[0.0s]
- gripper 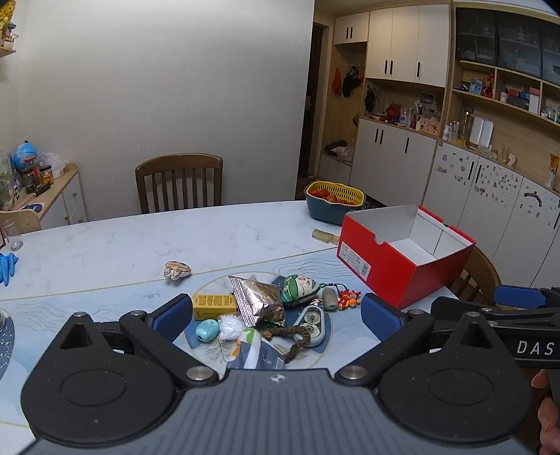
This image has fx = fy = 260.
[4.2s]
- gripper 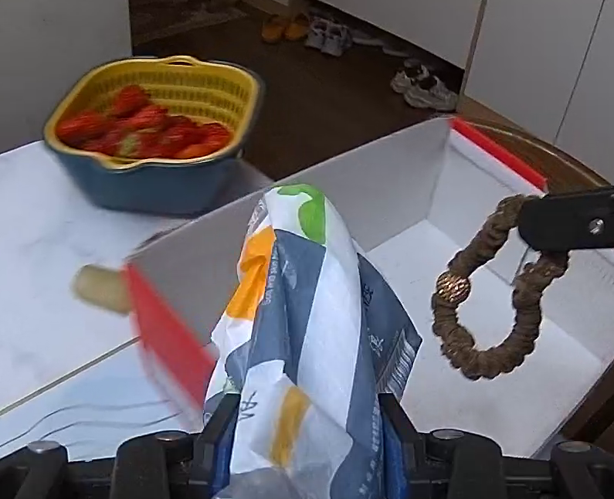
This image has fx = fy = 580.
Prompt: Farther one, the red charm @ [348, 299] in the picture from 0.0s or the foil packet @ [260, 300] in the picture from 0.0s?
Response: The red charm is further away.

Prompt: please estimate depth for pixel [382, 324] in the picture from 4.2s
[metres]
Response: Approximately 0.149 m.

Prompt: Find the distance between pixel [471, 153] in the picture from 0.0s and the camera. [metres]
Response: Estimated at 1.519 m.

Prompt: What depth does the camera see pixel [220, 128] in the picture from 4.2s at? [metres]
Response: Looks like 0.479 m.

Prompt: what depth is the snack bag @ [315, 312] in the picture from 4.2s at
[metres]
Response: 0.130 m, roughly.

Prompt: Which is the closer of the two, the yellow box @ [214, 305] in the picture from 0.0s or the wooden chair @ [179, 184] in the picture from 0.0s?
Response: the yellow box

